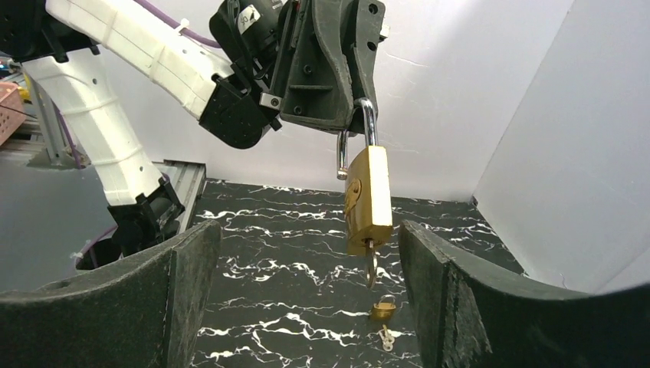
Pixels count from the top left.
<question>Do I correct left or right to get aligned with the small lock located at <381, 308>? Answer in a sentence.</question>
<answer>To line up with the small lock located at <381, 308>, the gripper must shift right.</answer>
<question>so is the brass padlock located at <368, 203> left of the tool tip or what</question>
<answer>No</answer>
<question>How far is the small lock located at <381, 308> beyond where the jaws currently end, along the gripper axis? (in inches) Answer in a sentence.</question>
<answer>In the gripper's forward direction, the gap from the tips to the small lock located at <381, 308> measures 4.2 in.</answer>
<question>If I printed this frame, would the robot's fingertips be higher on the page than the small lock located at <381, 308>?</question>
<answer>Yes.</answer>
